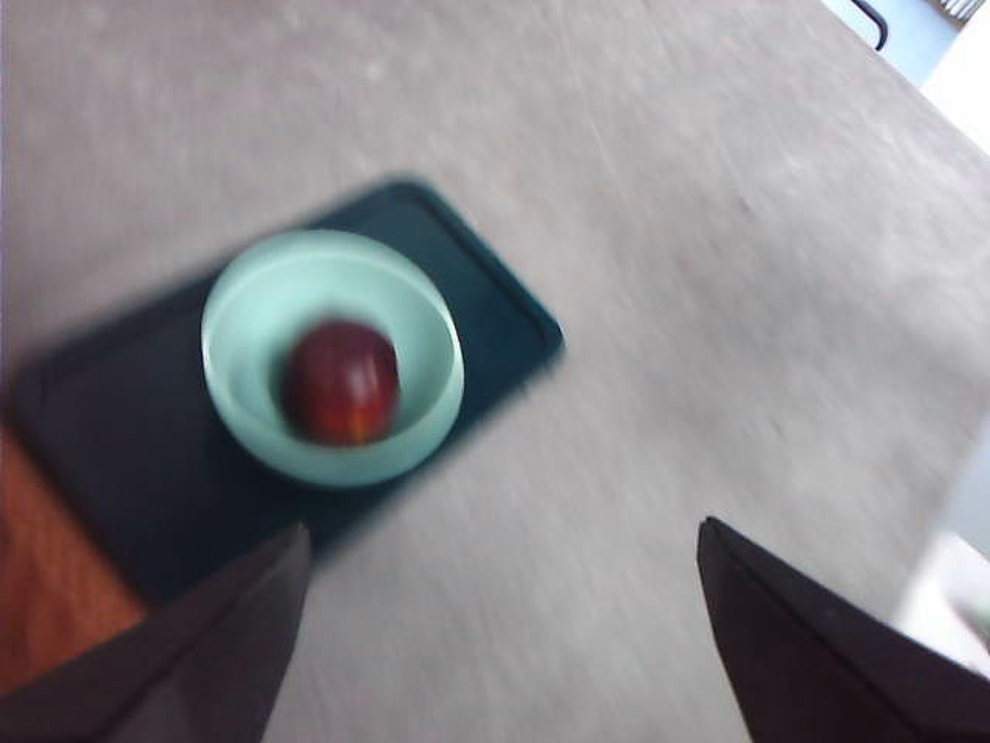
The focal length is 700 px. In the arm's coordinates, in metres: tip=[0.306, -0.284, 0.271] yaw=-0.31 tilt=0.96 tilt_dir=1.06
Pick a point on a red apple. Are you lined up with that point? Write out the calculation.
Red apple: at (342, 370)
Spot straight below the gripper: (362, 720)
Offset right in the picture ≈ -0.033 m
Offset up in the picture ≈ 0.141 m
Picture right, in the arm's axes = (cos(yaw), sin(yaw)) = (cos(-0.31), sin(-0.31)) = (0.952, -0.305)
Picture up, in the arm's axes = (-sin(yaw), cos(yaw)) = (0.305, 0.952)
Move = offset right · picture right + offset up · picture up = -0.033 · (0.952, -0.305) + 0.141 · (0.305, 0.952) = (0.012, 0.144) m
New position = tip + move = (0.306, -0.284) + (0.012, 0.144) = (0.318, -0.140) m
Distance to move = √(0.012² + 0.144²) = 0.144 m
Lined up (within 0.02 m)? 0.144 ≥ 0.02, so no
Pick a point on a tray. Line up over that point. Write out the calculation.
Tray: at (115, 417)
Spot straight below the gripper: (362, 720)
Offset right in the picture ≈ -0.135 m
Offset up in the picture ≈ 0.128 m
Picture right, in the arm's axes = (cos(yaw), sin(yaw)) = (cos(-0.31), sin(-0.31)) = (0.952, -0.305)
Picture up, in the arm's axes = (-sin(yaw), cos(yaw)) = (0.305, 0.952)
Move = offset right · picture right + offset up · picture up = -0.135 · (0.952, -0.305) + 0.128 · (0.305, 0.952) = (-0.089, 0.163) m
New position = tip + move = (0.306, -0.284) + (-0.089, 0.163) = (0.217, -0.121) m
Distance to move = √((-0.089)² + 0.163²) = 0.186 m
Lined up already (within 0.02 m)? 0.186 ≥ 0.02, so no
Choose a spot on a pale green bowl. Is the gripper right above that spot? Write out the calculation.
Pale green bowl: at (297, 279)
Spot straight below the gripper: (362, 720)
Offset right in the picture ≈ -0.061 m
Offset up in the picture ≈ 0.201 m
Picture right, in the arm's axes = (cos(yaw), sin(yaw)) = (cos(-0.31), sin(-0.31)) = (0.952, -0.305)
Picture up, in the arm's axes = (-sin(yaw), cos(yaw)) = (0.305, 0.952)
Move = offset right · picture right + offset up · picture up = -0.061 · (0.952, -0.305) + 0.201 · (0.305, 0.952) = (0.003, 0.210) m
New position = tip + move = (0.306, -0.284) + (0.003, 0.210) = (0.309, -0.074) m
Distance to move = √(0.003² + 0.210²) = 0.210 m
Lined up (within 0.02 m)? 0.210 ≥ 0.02, so no
